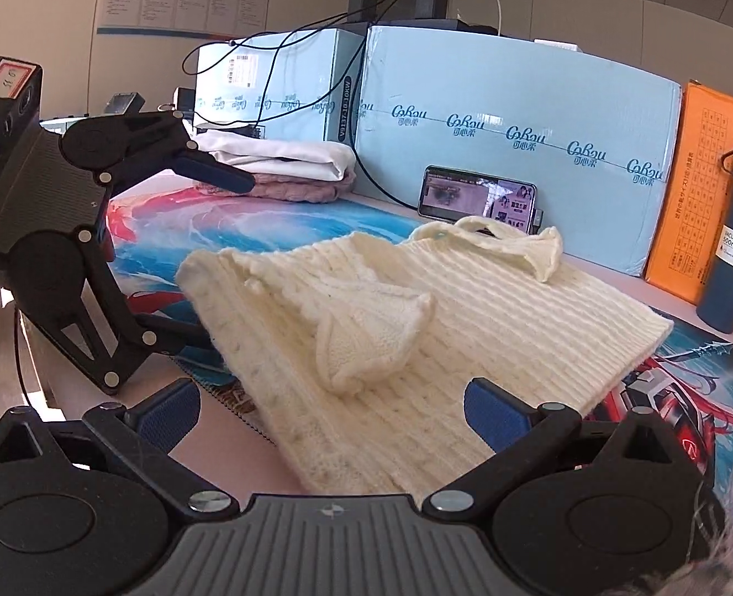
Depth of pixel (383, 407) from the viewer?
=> Around 0.173m.
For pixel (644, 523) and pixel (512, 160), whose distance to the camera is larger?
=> Pixel (512, 160).
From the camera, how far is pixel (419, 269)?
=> Around 0.335m.
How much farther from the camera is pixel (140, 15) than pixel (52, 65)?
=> Around 0.267m.
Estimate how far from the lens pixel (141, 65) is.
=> Around 1.817m.
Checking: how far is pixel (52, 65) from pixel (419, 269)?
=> Around 2.243m.
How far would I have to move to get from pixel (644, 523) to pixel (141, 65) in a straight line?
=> Around 2.587m.
